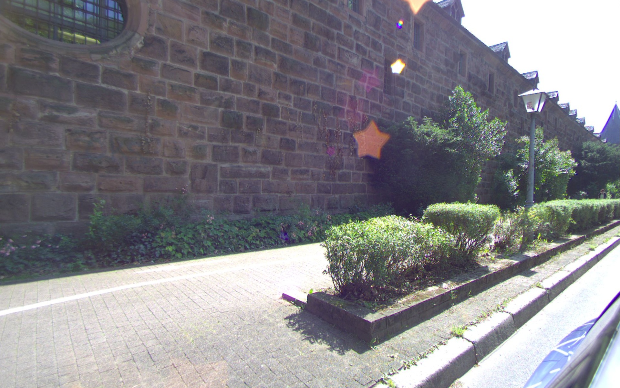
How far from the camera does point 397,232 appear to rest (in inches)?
353

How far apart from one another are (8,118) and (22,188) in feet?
3.62

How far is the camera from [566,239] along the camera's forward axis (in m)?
7.46

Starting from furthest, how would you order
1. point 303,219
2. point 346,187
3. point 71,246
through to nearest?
point 346,187 > point 303,219 > point 71,246

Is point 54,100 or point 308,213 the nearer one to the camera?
point 54,100

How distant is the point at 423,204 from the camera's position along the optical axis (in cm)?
1136

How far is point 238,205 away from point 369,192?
5.25 meters

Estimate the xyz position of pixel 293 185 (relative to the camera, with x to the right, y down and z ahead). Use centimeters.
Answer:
(-35, -12, 907)

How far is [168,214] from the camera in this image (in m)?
6.85

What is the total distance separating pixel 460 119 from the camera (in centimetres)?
1210

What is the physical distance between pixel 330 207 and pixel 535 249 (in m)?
5.42

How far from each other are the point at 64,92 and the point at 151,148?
1645mm

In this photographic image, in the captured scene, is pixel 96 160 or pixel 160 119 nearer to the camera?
pixel 96 160

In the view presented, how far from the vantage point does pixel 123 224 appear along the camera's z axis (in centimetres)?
540

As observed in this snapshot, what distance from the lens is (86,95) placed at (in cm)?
581

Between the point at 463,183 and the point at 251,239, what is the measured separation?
9.21 metres

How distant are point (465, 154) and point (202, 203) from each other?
9216 millimetres

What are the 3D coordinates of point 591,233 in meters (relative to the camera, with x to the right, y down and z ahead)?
(7.91, 1.15, 8.88)

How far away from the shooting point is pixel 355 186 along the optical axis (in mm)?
10873

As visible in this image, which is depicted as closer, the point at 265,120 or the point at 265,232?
the point at 265,232

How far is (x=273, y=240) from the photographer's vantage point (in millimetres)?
6900

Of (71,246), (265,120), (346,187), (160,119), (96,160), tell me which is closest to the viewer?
(71,246)

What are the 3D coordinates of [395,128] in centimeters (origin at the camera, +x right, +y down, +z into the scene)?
(291, -191, 1038)
